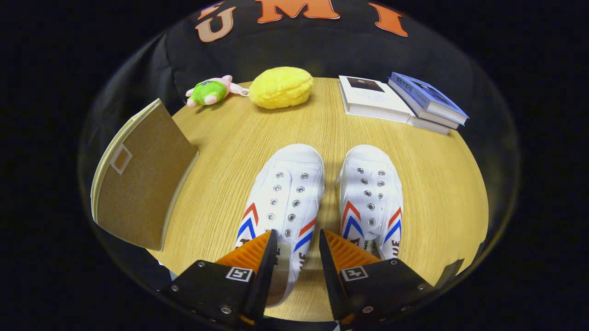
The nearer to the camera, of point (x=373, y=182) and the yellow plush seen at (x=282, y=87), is point (x=373, y=182).
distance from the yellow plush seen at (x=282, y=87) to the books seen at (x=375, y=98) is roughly 0.234 metres
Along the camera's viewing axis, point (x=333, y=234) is 0.127 metres out.
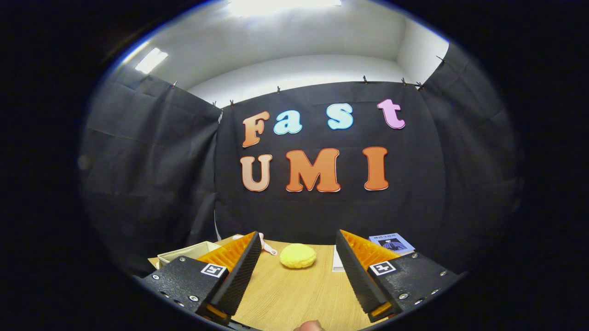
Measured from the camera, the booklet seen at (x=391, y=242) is 0.529 metres away.
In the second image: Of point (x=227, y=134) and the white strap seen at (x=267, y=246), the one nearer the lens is the white strap seen at (x=267, y=246).
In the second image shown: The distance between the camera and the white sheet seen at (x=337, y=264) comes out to 0.508 metres.
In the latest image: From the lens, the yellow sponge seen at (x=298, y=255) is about 0.532 metres away.
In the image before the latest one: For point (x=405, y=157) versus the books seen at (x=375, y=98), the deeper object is the books seen at (x=375, y=98).
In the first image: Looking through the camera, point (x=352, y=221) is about 0.134 metres away.
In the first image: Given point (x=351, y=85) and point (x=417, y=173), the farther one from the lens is point (x=351, y=85).
